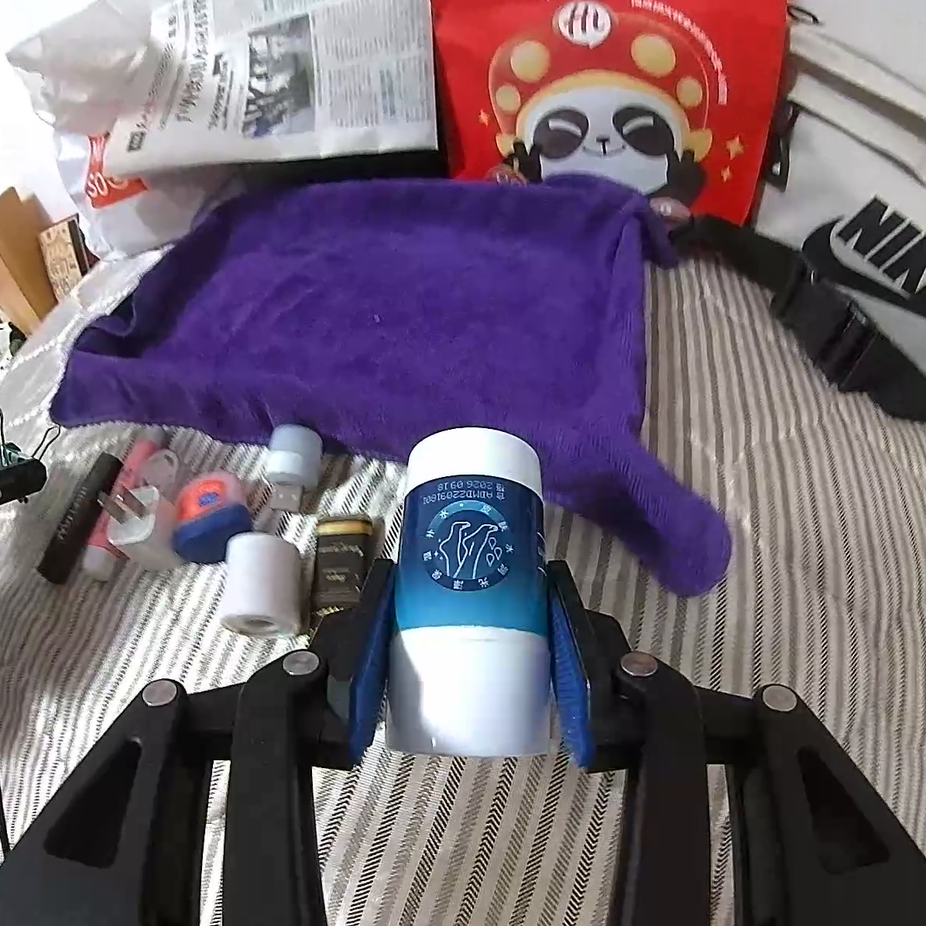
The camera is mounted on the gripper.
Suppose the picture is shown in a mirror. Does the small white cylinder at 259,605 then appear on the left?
no
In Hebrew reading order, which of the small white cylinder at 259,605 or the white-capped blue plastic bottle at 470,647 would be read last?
the small white cylinder
